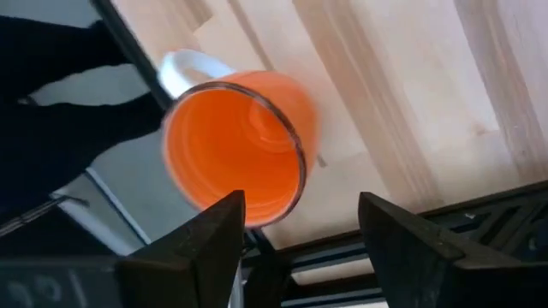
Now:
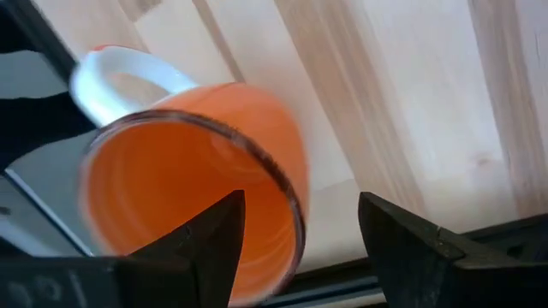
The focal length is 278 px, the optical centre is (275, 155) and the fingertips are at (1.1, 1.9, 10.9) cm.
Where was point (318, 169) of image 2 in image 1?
[338, 143]
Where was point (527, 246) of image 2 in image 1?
[522, 208]
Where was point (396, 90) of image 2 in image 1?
[397, 73]
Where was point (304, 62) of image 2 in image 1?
[320, 54]
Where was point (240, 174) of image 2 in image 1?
[270, 145]
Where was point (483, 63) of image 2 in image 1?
[471, 46]
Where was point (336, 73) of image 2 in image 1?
[346, 62]
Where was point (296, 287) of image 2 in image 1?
[317, 248]
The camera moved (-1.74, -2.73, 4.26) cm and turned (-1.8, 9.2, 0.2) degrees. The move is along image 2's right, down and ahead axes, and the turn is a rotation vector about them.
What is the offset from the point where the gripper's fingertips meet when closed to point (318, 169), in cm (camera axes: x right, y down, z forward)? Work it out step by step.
Match in image 1: (338, 143)
Lens distortion: small
With the camera's turn undone = (338, 143) rotated by (1.8, -9.2, -0.2) degrees = (292, 134)
Parallax in y = 134 − 169 = -35 px
Pixels from centre = 134 − 155 = -21 px
Depth = (focal length × move down − pixels from centre × move ahead) ÷ parallax = (278 × (-2.73) − (-21) × 4.26) ÷ (-35) = (-758.94 − (-89.46)) ÷ (-35) = -669.48 ÷ (-35) = 19.1 cm
Right of the camera = (x − centre x) × depth ÷ focal length = (318 − 275) × 19.1 ÷ 278 = 3.0 cm
Down from the camera = (y − centre y) × depth ÷ focal length = (169 − 155) × 19.1 ÷ 278 = 1.0 cm
Offset = (right, down, depth) − fingertips = (3.0, 1.0, 19.1) − (1.1, 1.9, 10.9) = (1.9, -0.9, 8.2) cm
Between the fingers? no
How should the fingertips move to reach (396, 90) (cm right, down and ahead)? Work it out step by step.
Match in image 1: (397, 73)
Lens distortion: small
With the camera's turn undone = (397, 73) rotated by (1.8, -9.2, -0.2) degrees = (347, 68)
Parallax in x = 347 − 396 = -49 px
Pixels from centre = 347 − 275 = 72 px
Depth = (focal length × move right − pixels from centre × move ahead) ÷ parallax = (278 × (-1.74) − 72 × 4.26) ÷ (-49) = (-483.72 − 306.72) ÷ (-49) = -790.44 ÷ (-49) = 16.1 cm
Right of the camera = (x − centre x) × depth ÷ focal length = (396 − 275) × 16.1 ÷ 278 = 7.0 cm
Down from the camera = (y − centre y) × depth ÷ focal length = (90 − 155) × 16.1 ÷ 278 = -3.8 cm
Offset = (right, down, depth) − fingertips = (7.0, -3.8, 16.1) − (1.1, 1.9, 10.9) = (5.9, -5.7, 5.2) cm
Between the fingers? no
